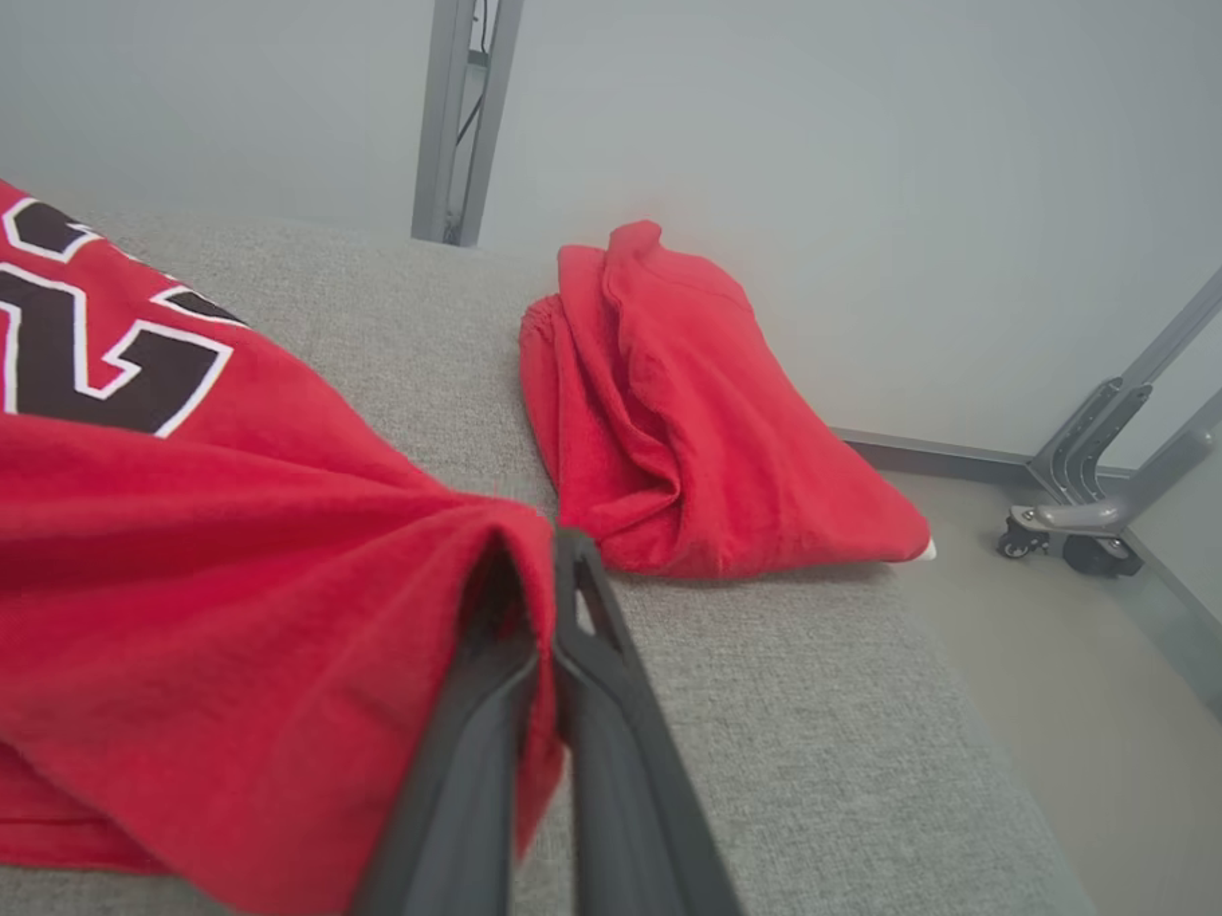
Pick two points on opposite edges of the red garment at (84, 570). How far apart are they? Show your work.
True size ≈ 14.2 cm
Endpoints: (36, 864), (136, 262)
Size in the image = √((136 - 36)² + (864 - 262)²) = 610 px
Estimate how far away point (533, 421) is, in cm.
25.3
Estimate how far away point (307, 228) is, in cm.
36.3
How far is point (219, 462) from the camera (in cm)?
12.0
